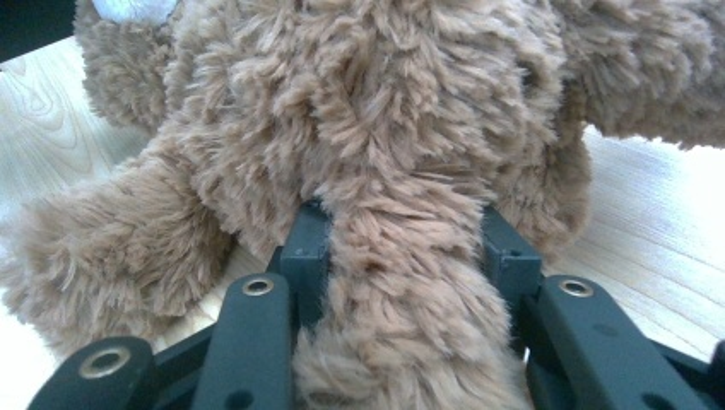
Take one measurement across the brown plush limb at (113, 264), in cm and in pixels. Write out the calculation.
True size ≈ 5.2 cm
Edge pixels: (74, 188), (151, 337)
Size in pixels = √((151 - 74)² + (337 - 188)²) = 168 px
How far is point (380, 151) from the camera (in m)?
0.078
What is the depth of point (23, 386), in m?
0.127
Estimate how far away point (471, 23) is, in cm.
7.4
